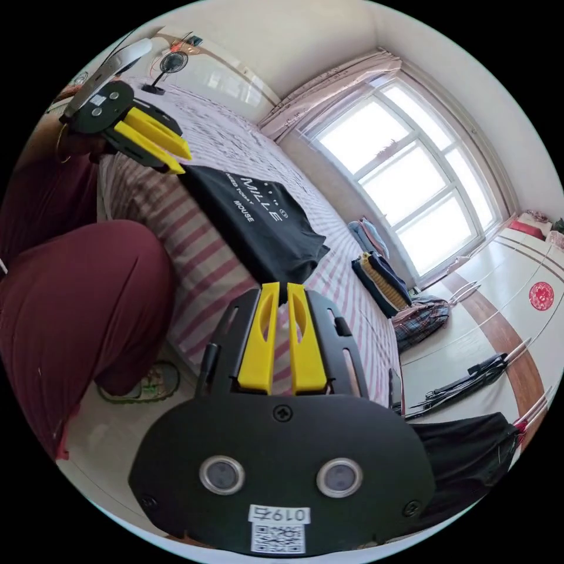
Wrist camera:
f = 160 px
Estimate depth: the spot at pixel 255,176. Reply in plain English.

Around 56.3 centimetres.

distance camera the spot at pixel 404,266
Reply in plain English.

That's 204.7 centimetres.

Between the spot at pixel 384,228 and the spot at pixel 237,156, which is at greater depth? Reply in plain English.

That's the spot at pixel 384,228.

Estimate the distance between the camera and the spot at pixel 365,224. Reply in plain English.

170.3 centimetres or so.

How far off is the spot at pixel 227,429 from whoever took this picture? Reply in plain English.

Somewhere near 3.8 centimetres.

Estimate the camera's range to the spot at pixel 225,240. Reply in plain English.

Its depth is about 25.9 centimetres.

